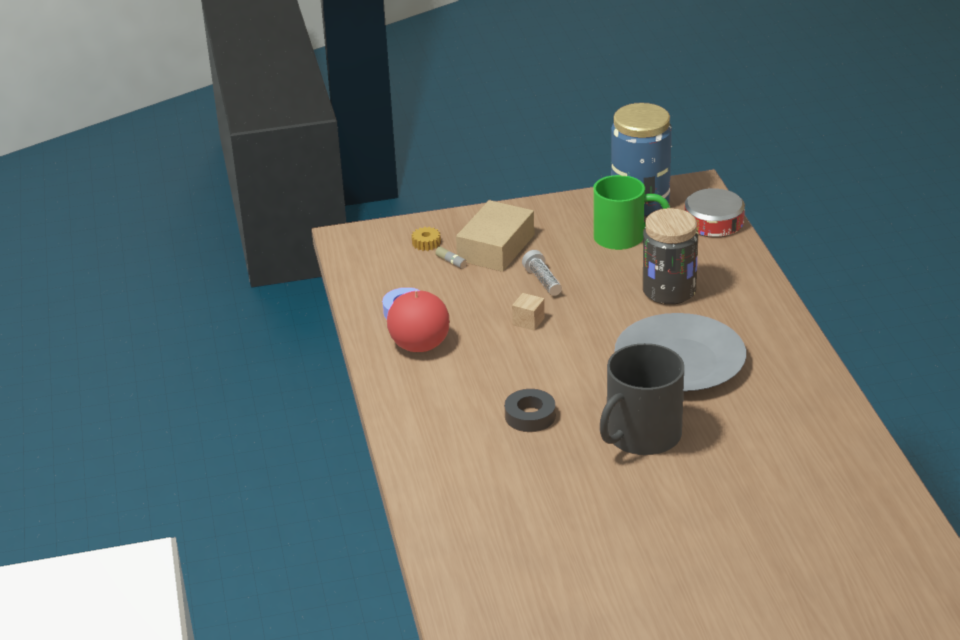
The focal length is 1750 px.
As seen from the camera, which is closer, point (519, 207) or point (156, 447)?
point (519, 207)

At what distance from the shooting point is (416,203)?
170.72 inches

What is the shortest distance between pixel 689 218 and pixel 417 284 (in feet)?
1.267

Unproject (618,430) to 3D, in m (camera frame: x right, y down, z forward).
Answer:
(0.166, 0.132, 2.095)

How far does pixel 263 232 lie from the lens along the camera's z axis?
3.976 meters

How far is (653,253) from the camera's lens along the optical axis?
91.03 inches

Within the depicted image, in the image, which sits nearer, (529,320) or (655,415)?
(655,415)

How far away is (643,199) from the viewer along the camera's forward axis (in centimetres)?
244.9

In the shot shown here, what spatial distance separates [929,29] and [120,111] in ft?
7.527

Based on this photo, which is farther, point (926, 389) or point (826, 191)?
point (826, 191)

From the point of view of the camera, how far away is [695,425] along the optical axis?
214.2 cm

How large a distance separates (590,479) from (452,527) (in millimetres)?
180

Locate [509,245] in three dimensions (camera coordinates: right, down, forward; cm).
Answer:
(4.1, -10.3, 243.3)

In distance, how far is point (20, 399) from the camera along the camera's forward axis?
3.739 m

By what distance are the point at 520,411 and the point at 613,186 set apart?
47.7 cm

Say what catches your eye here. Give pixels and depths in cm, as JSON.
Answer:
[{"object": "plate", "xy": [694, 342], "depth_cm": 227.6}, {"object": "bolt", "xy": [541, 271], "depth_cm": 239.0}]

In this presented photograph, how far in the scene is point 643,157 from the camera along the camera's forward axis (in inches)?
97.45

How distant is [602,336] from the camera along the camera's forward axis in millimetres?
2301
